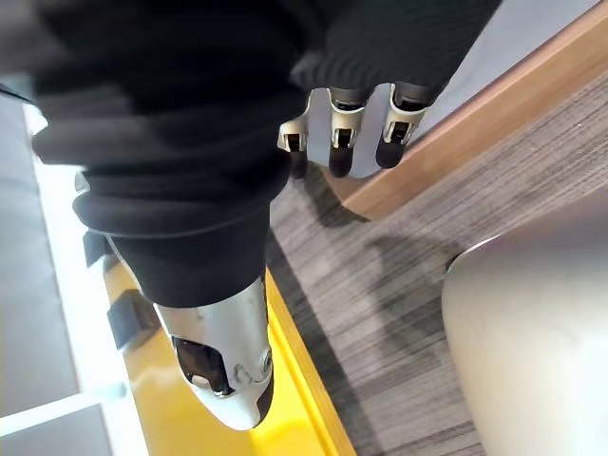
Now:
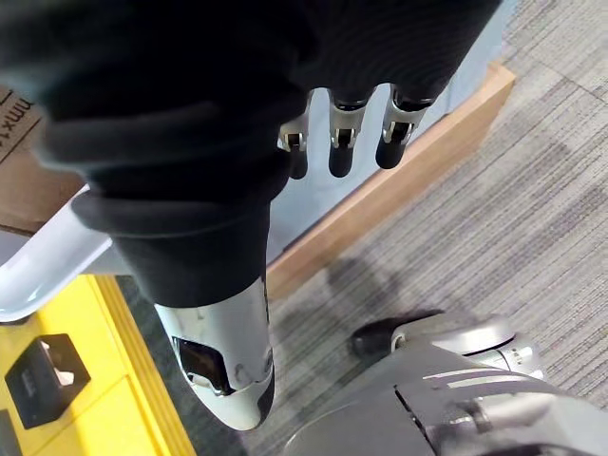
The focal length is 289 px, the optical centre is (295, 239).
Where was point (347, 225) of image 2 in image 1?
[468, 134]
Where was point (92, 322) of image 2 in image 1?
hidden
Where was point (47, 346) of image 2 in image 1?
hidden
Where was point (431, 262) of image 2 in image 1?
[563, 185]
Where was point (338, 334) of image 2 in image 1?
[437, 257]
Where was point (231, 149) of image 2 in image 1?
on the gripper
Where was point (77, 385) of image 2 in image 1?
hidden
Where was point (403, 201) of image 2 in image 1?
[537, 113]
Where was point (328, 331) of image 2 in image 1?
[425, 253]
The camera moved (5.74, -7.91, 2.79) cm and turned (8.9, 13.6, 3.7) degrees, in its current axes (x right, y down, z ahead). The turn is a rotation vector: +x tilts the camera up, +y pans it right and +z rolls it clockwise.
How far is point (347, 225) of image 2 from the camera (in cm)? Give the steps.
In image 1: (468, 134)
Lens distortion: small
With the camera's turn undone = (468, 134) rotated by (-8.9, -13.6, -3.7) degrees = (375, 183)
Parallax in y = 183 - 225 = -42 px
Pixels from centre = 183 - 239 = -56 px
Depth = (focal length * move down - pixels from centre * move ahead) / parallax = (289 * (-7.91) - (-56) * 2.79) / (-42) = (-2285.99 - (-156.24)) / (-42) = -2129.75 / (-42) = 50.7 cm
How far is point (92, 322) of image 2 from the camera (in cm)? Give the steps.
In image 1: hidden, so can't triangulate
Depth by eye ≈ 50.8 cm
